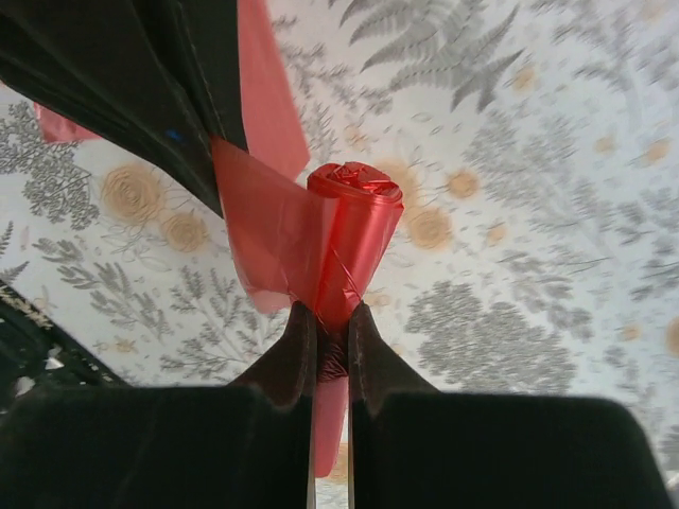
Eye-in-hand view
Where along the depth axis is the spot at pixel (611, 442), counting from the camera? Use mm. The depth of the spot at pixel (611, 442) is 31 mm.
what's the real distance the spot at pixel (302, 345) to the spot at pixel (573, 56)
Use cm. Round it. Between the spot at pixel (302, 345) and the spot at pixel (573, 56), the distance is 29 cm.
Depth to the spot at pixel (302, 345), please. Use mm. The distance between the lens and the spot at pixel (302, 345) is 103 mm.
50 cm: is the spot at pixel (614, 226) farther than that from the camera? No
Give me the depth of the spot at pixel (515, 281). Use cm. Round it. In camera coordinates, the spot at pixel (515, 281) has a depth of 32 cm.
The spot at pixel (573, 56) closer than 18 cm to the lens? No
